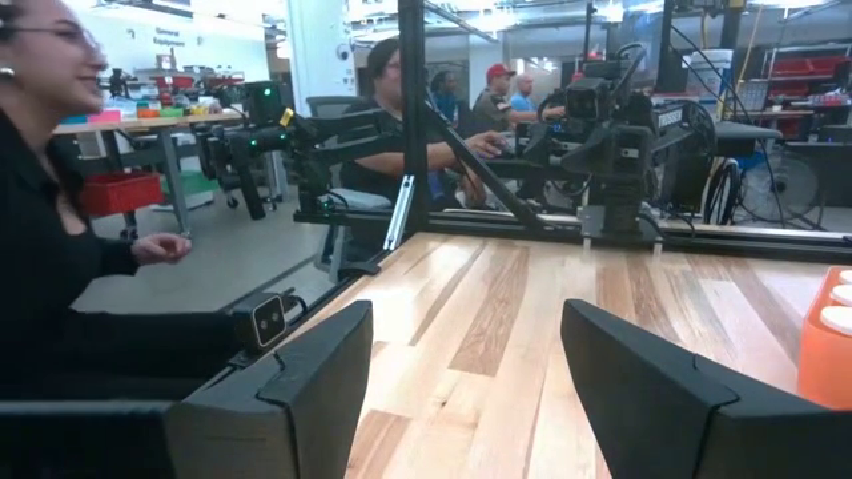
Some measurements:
Along the tool axis, the orange basket located at x=827, y=345 sits beyond the tool tip by 198 millimeters.
The sideways correction needed to align the end effector with the orange basket located at x=827, y=345 is 312 millimeters right.
